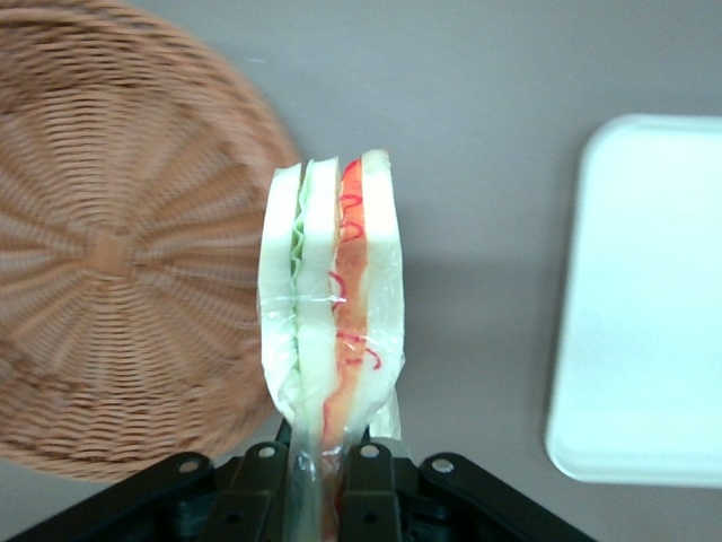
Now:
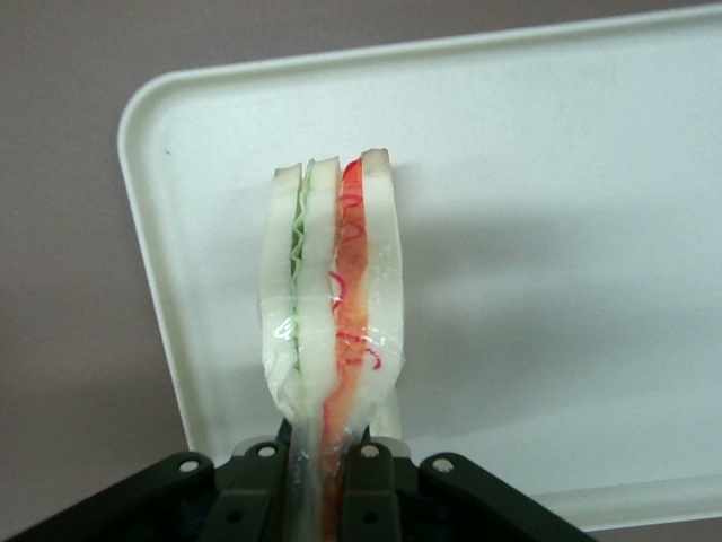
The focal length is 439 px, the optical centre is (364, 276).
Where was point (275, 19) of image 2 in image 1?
[707, 90]
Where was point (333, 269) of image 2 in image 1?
moved
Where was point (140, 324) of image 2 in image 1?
[538, 284]
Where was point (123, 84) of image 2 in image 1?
[588, 114]
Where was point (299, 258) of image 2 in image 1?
moved
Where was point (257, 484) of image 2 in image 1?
on the gripper
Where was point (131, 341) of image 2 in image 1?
[527, 295]
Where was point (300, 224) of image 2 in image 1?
moved
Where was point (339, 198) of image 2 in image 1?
moved
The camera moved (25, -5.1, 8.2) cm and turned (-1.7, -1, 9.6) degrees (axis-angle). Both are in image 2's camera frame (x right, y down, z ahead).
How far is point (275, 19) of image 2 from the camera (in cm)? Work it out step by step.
Same point in image 1: (707, 90)
Lens distortion: small
Without the rotation = (707, 90) rotated by (1.7, 1, -9.6) degrees = (687, 15)
Shift in x = 687 - 275 = 412 px
Pixels from centre = 687 - 364 = 323 px
Depth = (focal length × move right - pixels from centre × move ahead) / shift = (439 × 25 - 323 × 8.2) / 412 = (10975 - 2648.6) / 412 = 8326.4 / 412 = 20.2 cm
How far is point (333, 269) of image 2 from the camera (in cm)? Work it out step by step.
Same point in image 1: it moved, so can't triangulate
Depth by eye ≈ 13.4 cm
